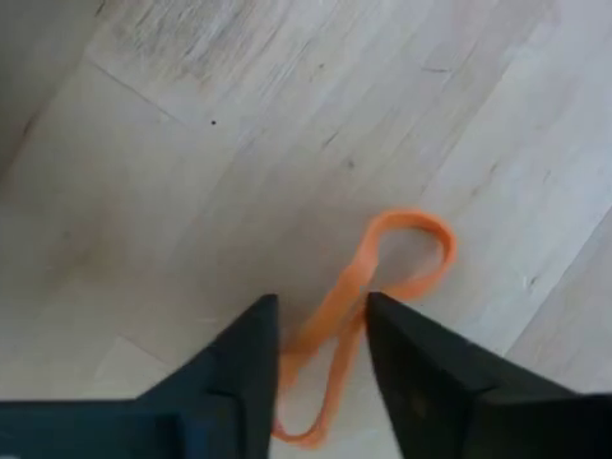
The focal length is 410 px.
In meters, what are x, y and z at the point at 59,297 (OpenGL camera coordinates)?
(-0.065, -0.018, -0.105)

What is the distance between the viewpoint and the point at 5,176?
3.99 inches

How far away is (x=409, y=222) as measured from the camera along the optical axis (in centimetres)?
11.3

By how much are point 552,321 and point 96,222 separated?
128 mm

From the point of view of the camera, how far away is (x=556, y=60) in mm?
114

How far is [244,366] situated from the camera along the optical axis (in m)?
0.07

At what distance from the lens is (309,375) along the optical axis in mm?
113

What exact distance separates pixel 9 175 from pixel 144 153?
35mm

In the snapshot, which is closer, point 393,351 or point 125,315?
point 393,351

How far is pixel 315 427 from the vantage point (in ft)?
0.38

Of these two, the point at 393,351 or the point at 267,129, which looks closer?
the point at 393,351

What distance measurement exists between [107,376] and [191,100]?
0.08 m

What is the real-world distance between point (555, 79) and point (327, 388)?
0.341 ft

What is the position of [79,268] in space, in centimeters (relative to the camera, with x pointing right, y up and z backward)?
(-6.0, -1.0, -10.5)

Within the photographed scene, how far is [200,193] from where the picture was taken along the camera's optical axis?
107 millimetres

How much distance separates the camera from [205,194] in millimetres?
107
